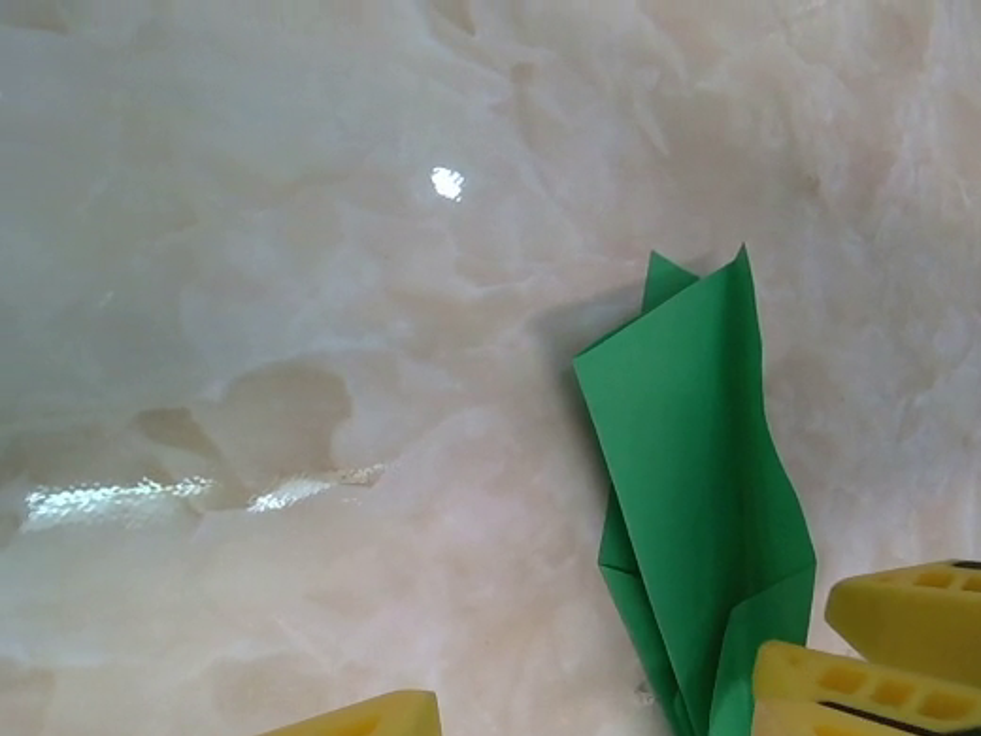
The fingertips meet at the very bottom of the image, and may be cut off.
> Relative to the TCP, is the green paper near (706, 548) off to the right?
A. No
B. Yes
B
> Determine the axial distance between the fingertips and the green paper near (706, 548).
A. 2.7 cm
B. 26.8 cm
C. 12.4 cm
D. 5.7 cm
C
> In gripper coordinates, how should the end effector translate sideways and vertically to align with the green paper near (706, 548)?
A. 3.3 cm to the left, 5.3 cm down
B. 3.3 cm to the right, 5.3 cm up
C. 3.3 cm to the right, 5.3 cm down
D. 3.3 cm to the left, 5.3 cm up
C
